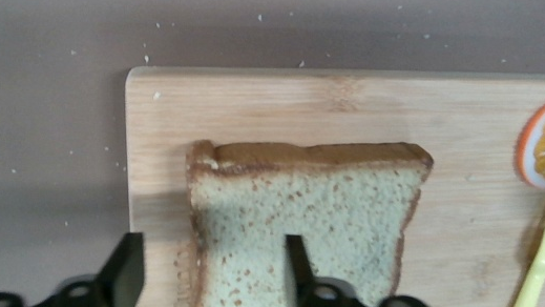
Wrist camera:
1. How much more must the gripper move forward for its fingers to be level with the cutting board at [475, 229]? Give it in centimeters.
6.6cm
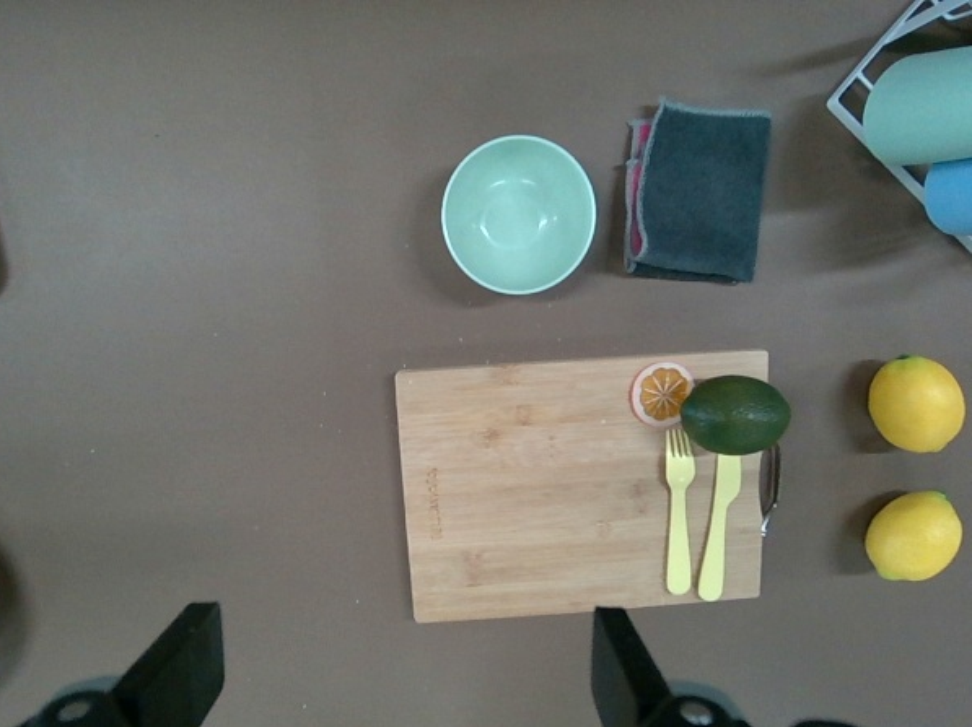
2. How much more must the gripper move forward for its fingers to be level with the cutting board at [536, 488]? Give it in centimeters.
39.6cm
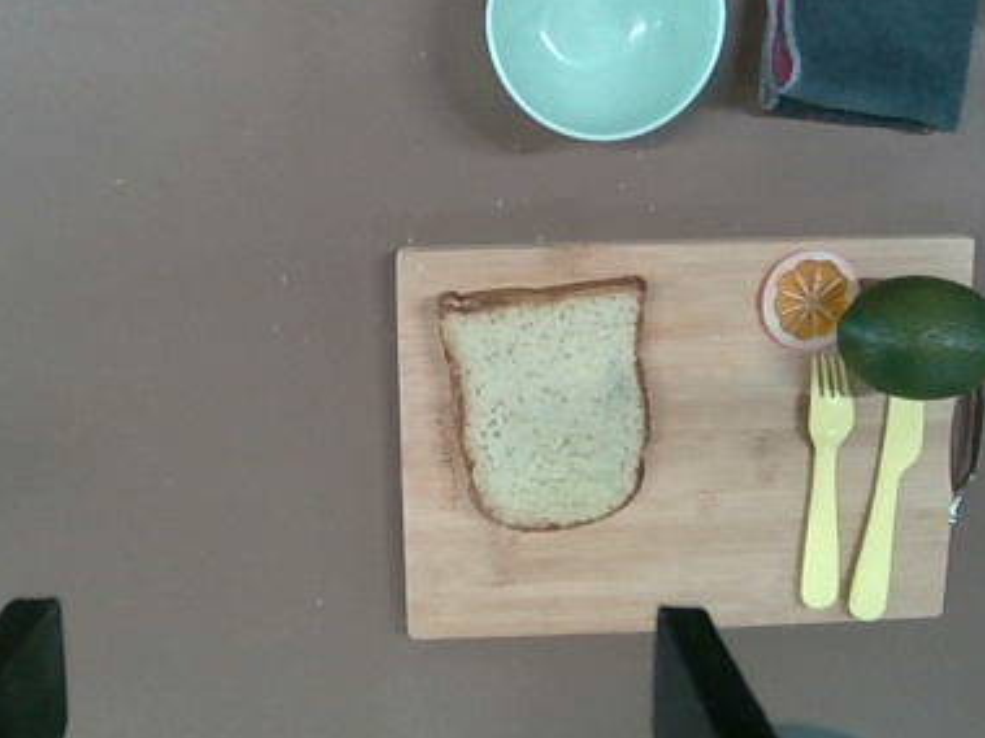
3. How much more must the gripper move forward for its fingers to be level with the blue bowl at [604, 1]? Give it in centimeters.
39.4cm
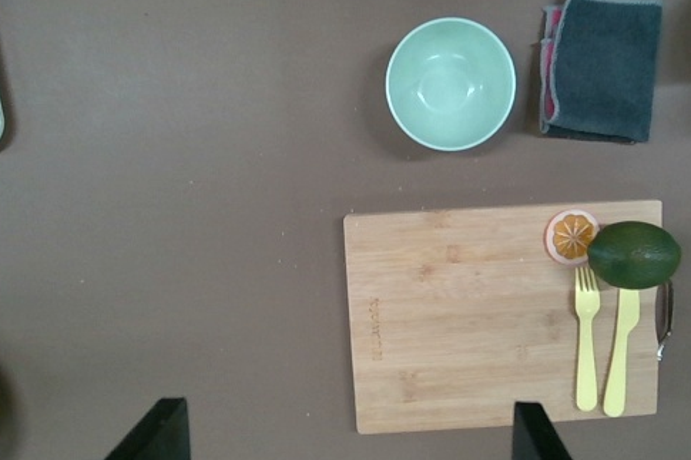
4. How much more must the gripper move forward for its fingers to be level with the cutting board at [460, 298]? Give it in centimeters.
40.2cm
